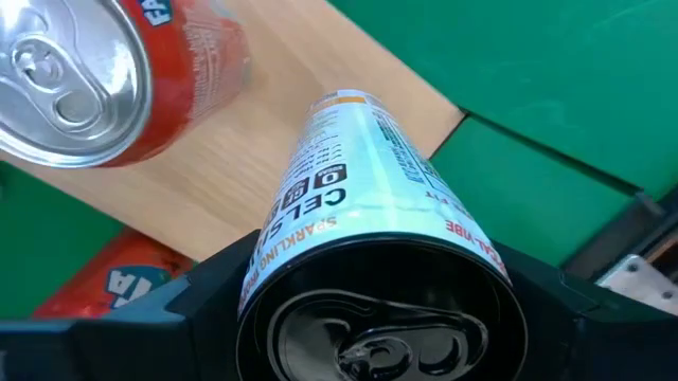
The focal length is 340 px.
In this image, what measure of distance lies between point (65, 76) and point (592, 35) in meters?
0.328

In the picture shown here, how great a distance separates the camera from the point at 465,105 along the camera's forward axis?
0.273m

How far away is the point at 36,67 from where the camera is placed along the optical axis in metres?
0.090

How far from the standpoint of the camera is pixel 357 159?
0.318 feet

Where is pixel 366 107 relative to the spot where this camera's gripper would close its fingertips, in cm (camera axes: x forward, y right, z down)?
(4.7, 0.2, -5.7)

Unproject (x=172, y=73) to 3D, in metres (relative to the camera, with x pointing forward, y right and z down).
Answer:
(0.100, -0.049, -0.035)

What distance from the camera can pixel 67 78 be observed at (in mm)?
91

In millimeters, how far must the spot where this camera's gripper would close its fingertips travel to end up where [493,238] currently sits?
252

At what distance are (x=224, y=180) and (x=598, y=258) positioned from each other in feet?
1.149

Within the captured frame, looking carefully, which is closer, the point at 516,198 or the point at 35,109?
the point at 35,109

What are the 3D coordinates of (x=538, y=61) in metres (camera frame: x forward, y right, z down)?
(0.264, 0.155, -0.100)

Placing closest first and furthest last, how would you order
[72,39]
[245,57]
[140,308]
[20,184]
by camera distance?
[140,308], [72,39], [245,57], [20,184]

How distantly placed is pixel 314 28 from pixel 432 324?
0.611 feet

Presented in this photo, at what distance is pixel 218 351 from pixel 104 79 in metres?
0.078

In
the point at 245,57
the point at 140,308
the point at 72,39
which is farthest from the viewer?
the point at 245,57

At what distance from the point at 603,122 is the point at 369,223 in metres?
0.313

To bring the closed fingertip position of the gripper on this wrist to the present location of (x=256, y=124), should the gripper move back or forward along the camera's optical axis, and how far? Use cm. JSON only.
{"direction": "forward", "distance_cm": 11.3}

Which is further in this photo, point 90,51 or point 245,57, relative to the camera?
point 245,57

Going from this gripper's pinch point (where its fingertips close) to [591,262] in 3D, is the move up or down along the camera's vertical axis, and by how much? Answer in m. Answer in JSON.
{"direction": "down", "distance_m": 0.051}

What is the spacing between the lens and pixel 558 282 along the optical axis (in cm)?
7.0

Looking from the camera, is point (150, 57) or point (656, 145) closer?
point (150, 57)

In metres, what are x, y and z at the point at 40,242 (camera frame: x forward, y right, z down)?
(0.297, -0.260, 0.045)

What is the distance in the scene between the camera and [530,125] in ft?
0.925

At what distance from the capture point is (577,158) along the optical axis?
29.7 centimetres

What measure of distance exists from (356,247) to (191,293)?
0.032m

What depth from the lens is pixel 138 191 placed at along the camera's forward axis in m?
0.235

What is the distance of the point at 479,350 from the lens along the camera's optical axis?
74 millimetres
